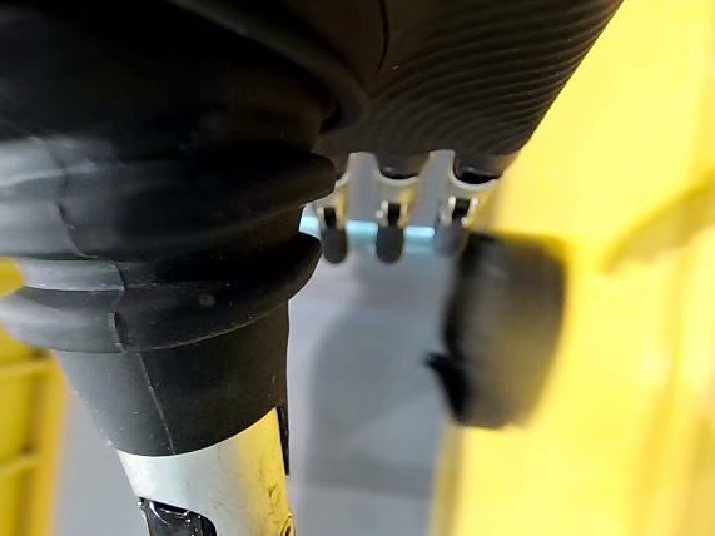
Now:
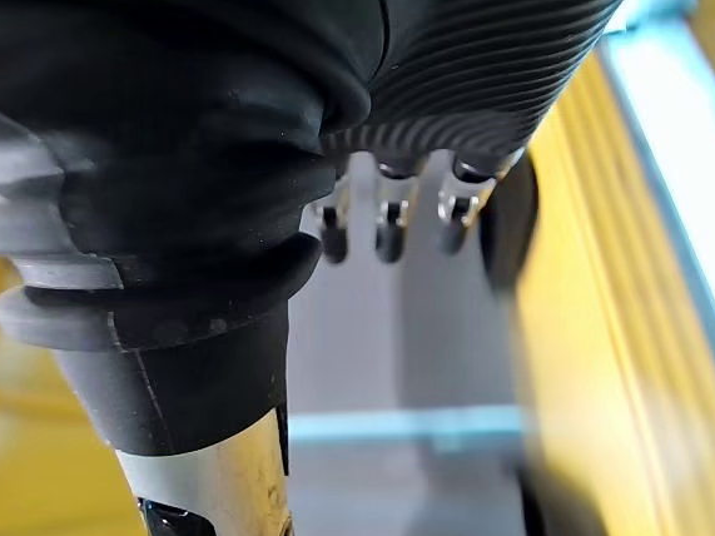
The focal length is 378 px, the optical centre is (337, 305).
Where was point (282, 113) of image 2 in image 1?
on the gripper
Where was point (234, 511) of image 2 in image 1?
moved
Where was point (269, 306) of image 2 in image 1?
on the gripper
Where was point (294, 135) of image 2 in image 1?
on the gripper
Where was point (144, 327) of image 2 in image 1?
on the gripper
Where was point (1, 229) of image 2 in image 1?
on the gripper
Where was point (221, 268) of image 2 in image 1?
on the gripper
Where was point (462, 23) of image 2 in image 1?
on the gripper
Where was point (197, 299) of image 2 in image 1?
on the gripper
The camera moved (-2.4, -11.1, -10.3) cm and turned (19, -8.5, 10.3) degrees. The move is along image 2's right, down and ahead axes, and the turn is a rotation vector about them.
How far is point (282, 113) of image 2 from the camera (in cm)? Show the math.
In image 1: it moves with the camera, so can't triangulate
Depth ~ 5.6 cm
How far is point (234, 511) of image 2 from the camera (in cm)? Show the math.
In image 1: it moved, so can't triangulate
Depth ~ 9.4 cm
